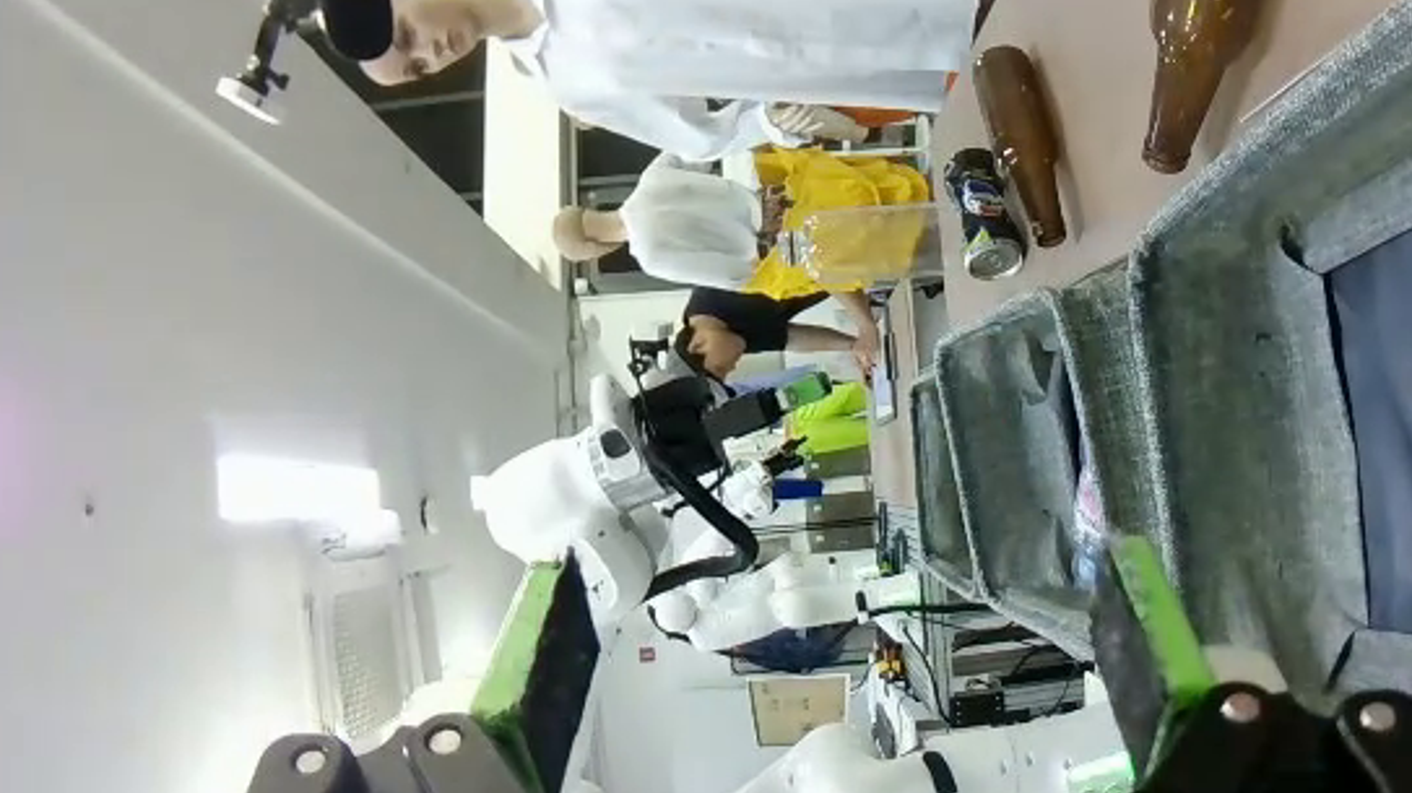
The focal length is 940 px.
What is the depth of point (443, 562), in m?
3.505
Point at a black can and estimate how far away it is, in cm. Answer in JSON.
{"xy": [989, 258], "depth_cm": 88.0}
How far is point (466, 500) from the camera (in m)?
3.827
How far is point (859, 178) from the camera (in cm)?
259.3
